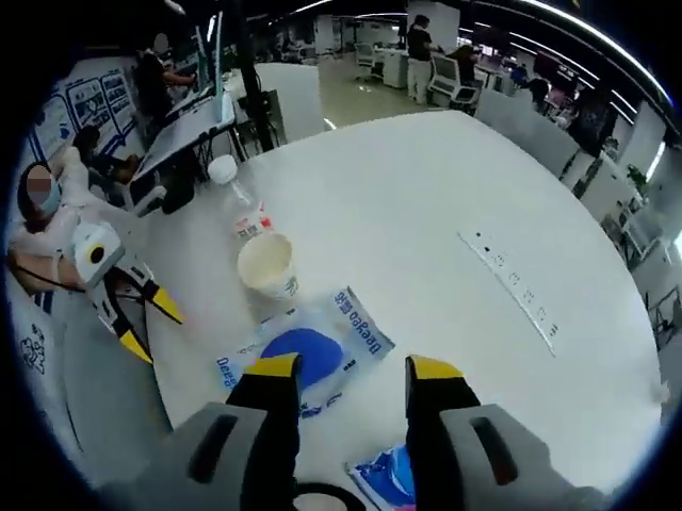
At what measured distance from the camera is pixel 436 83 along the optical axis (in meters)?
2.04

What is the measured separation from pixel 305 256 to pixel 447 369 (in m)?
0.28

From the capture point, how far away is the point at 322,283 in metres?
0.31

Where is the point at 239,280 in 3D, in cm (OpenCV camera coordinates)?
(-17.1, 3.4, 31.0)

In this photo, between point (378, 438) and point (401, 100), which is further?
point (401, 100)

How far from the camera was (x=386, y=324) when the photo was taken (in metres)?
0.28

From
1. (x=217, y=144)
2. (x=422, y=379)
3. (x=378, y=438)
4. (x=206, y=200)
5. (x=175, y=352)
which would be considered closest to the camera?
(x=422, y=379)

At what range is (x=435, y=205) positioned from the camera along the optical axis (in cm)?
39.3

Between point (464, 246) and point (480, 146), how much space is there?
0.44 metres

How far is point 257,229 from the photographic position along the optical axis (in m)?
0.26

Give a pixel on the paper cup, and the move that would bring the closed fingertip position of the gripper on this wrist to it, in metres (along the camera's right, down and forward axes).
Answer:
[266,264], offset (-0.113, -0.048, 0.128)

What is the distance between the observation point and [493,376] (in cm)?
23.1

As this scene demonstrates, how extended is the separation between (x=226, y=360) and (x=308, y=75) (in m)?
1.98

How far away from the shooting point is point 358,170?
0.45 meters

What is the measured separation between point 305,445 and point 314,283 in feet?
0.72

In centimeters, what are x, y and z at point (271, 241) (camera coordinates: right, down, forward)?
(-9.7, -2.1, 26.0)

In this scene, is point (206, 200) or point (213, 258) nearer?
point (213, 258)

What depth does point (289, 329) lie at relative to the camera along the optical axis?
0.869ft
